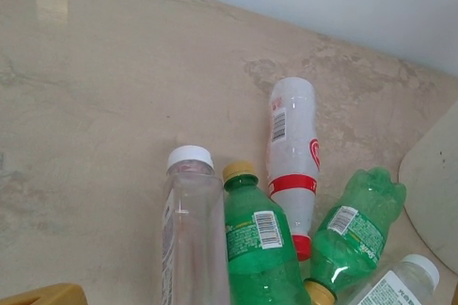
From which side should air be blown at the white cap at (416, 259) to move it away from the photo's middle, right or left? left
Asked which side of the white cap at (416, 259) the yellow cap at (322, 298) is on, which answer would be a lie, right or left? right
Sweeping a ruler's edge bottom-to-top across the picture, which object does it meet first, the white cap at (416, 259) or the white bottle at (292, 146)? the white cap
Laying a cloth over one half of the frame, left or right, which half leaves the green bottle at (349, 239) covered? right
